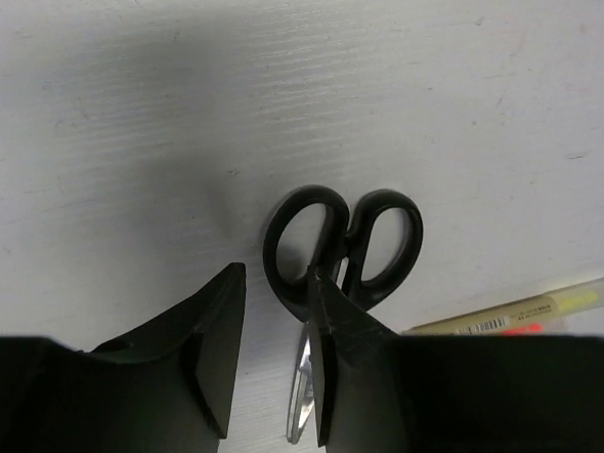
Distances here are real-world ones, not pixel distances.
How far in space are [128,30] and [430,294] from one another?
6.43 inches

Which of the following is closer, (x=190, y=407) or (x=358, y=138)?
(x=190, y=407)

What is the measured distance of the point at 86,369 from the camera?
0.04 metres

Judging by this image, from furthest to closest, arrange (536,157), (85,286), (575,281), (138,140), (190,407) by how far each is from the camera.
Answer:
(575,281)
(536,157)
(85,286)
(138,140)
(190,407)

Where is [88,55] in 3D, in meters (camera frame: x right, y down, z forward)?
(-0.061, -0.049, 0.112)

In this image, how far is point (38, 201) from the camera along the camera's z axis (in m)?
0.13

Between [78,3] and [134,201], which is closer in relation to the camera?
[78,3]

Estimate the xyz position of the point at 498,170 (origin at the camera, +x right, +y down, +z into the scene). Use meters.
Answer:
(0.081, -0.023, 0.167)

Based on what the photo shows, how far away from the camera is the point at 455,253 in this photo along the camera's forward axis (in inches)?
7.24

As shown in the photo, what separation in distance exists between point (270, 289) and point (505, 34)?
0.13 m

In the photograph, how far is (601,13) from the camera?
0.14 meters

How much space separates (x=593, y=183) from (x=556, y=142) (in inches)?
1.36

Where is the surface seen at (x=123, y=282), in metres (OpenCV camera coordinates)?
(-0.068, 0.021, 0.151)

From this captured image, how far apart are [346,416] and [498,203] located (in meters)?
0.14

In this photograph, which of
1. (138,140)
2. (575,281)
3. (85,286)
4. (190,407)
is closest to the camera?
(190,407)

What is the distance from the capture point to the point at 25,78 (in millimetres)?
111

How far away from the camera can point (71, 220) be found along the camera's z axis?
134 mm

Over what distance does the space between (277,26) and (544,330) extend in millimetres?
213

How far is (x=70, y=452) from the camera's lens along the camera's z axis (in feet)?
0.13

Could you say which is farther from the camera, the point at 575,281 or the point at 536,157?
the point at 575,281

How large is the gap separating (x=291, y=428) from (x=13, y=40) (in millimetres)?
211

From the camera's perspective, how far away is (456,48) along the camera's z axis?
0.451 feet

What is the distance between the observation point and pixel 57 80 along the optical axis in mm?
113
